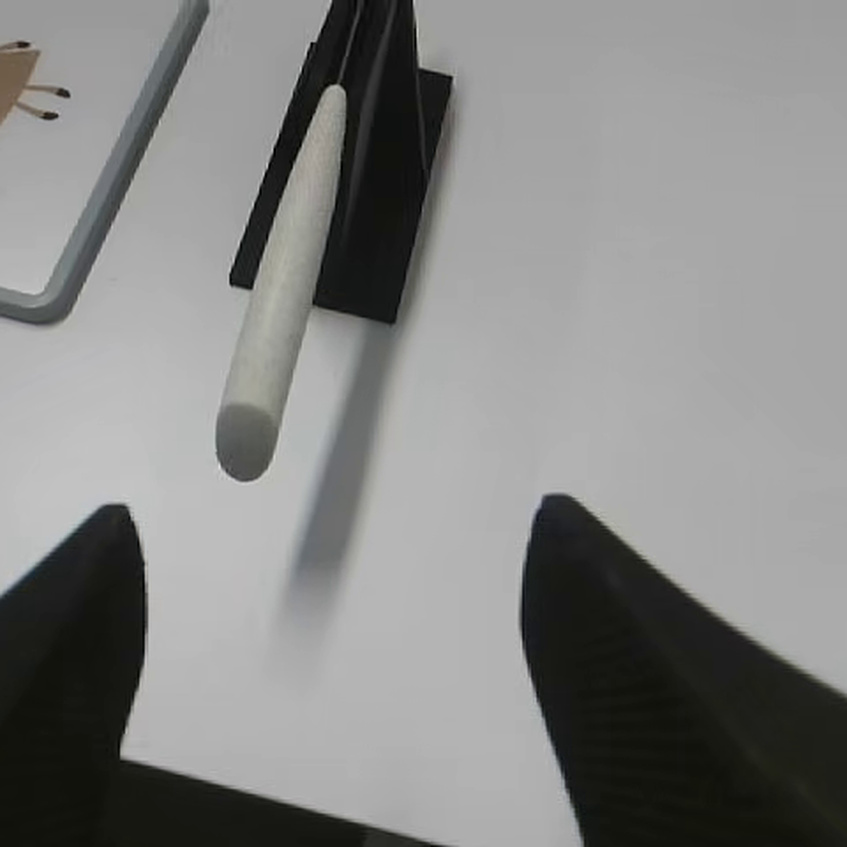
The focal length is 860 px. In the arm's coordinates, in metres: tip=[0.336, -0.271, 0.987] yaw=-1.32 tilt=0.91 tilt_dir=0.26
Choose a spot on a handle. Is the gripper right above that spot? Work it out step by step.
Handle: at (265, 357)
Going straight down, the gripper lands at: (338, 739)
Offset right in the picture ≈ -0.020 m
Offset up in the picture ≈ 0.090 m
Picture right, in the arm's axes = (cos(yaw), sin(yaw)) = (cos(-1.32), sin(-1.32)) = (0.248, -0.969)
Picture up, in the arm's axes = (-sin(yaw), cos(yaw)) = (0.969, 0.248)
Move = offset right · picture right + offset up · picture up = -0.020 · (0.248, -0.969) + 0.090 · (0.969, 0.248) = (0.082, 0.042) m
Goal = tip + move = (0.336, -0.271) + (0.082, 0.042) = (0.418, -0.229) m
Length of the move = √(0.082² + 0.042²) = 0.092 m
Lined up (within 0.02 m)? 0.092 ≥ 0.02, so no
